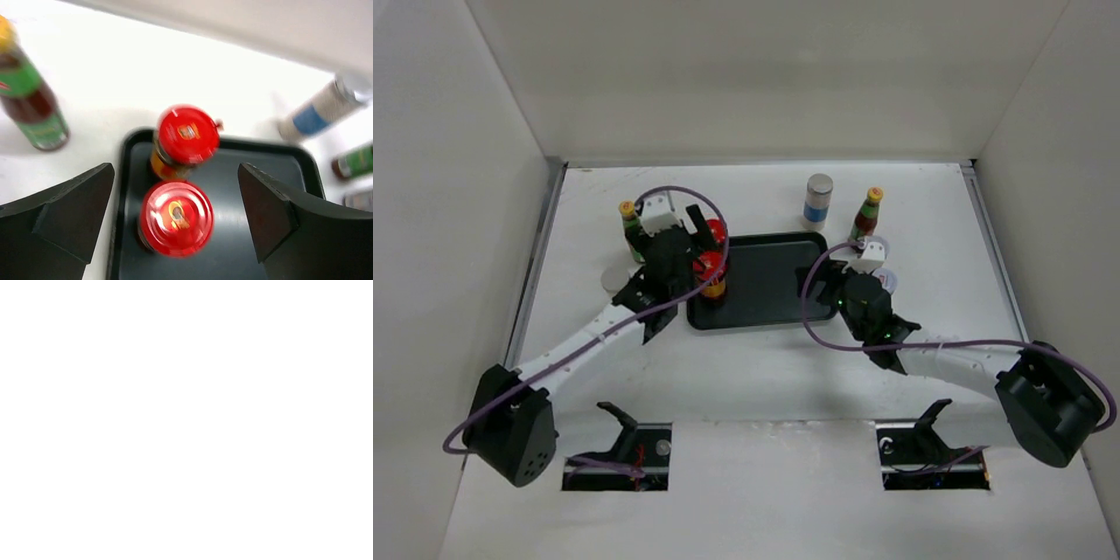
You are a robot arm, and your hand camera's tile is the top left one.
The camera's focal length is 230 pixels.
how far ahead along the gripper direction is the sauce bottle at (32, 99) Approximately 0.096 metres.
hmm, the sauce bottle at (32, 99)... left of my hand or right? Left.
